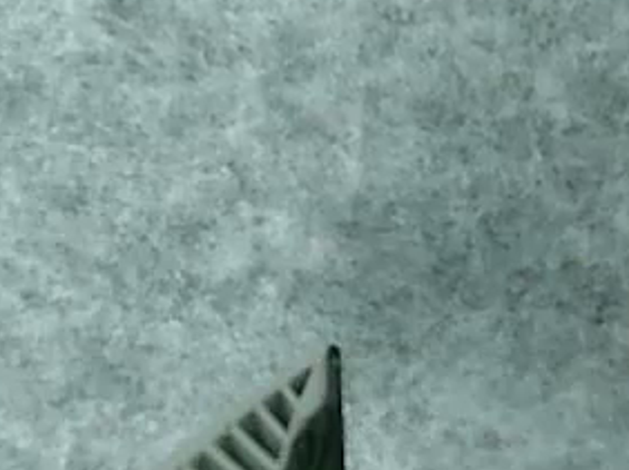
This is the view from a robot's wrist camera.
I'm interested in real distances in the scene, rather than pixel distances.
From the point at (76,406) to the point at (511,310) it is 6.0 cm.
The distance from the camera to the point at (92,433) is 14.1 cm.
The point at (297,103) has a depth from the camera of 13.5 cm.
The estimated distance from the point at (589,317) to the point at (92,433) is 7.0 cm.
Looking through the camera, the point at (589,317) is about 13.9 cm away.
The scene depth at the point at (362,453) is 14.2 cm.
